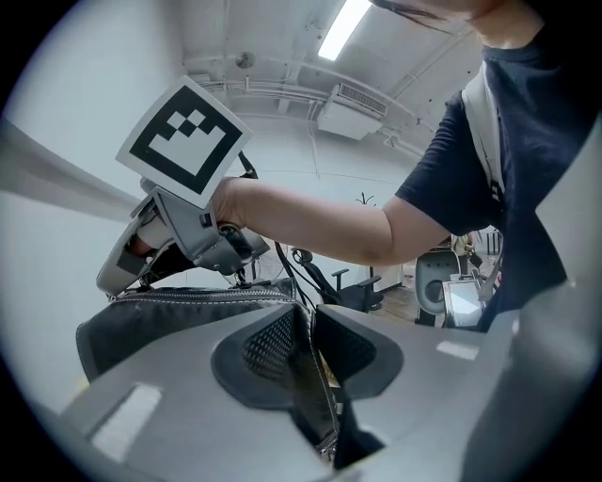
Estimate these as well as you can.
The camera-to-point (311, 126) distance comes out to 2.1 metres.
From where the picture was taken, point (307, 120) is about 2.0 metres away.
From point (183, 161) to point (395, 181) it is 3.5 metres.
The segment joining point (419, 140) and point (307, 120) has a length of 2.7 metres.
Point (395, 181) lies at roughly 2.6 metres from the camera.
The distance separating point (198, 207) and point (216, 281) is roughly 1.8 metres.
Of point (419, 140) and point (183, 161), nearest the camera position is point (183, 161).
